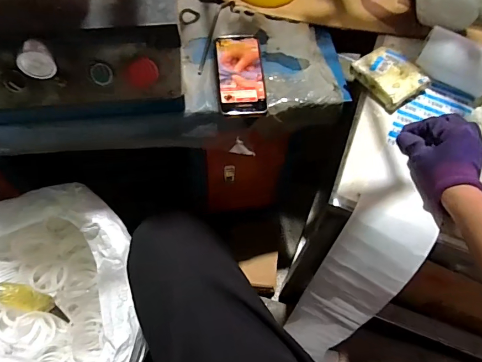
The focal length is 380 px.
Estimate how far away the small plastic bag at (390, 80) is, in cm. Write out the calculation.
Opposite edges: (367, 53), (412, 98)
True size ≈ 10.4 cm
Size in pixels = sqrt((412 - 367)^2 + (98 - 53)^2) = 64 px
Depth = focal length * true size / size in pixels = 380 * 10.4 / 64 = 61.8 cm
